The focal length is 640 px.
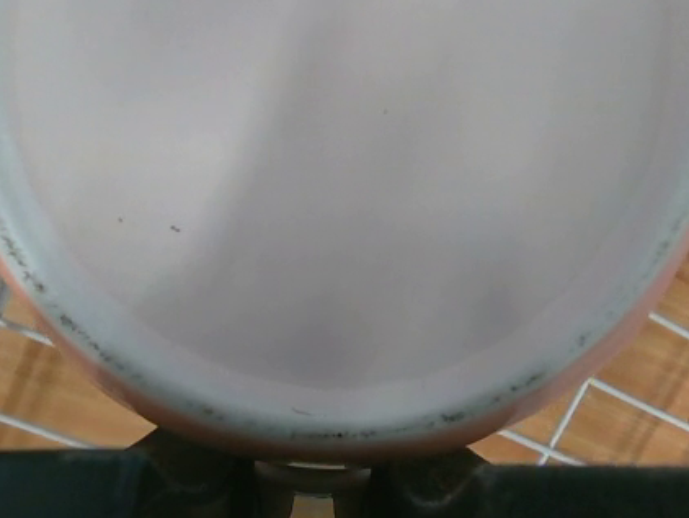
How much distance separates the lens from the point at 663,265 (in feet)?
0.24

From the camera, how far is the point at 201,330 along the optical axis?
7.3cm

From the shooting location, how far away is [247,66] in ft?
0.24

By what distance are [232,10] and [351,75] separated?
0.050ft

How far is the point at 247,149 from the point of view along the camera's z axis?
0.239 ft

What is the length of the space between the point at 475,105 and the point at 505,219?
0.044 feet

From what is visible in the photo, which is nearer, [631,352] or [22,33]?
[22,33]

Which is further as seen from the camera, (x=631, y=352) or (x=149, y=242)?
(x=631, y=352)

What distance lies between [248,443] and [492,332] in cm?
3.1

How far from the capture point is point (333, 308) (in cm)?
7.3

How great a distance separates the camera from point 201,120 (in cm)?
7.3

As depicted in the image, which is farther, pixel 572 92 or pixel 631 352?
pixel 631 352

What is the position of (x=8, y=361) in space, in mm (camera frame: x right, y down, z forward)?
(-112, 34, 206)

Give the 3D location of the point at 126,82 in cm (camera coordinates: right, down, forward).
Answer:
(-2.5, -2.0, 7.3)

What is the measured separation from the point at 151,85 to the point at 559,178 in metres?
0.05

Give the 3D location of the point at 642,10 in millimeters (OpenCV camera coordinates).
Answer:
(34, -28, 74)

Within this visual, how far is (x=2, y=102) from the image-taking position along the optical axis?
0.07 metres

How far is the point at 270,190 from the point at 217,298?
0.01 m

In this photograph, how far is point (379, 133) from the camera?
73mm

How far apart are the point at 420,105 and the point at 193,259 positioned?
0.102ft

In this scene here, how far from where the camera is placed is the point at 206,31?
0.236 ft
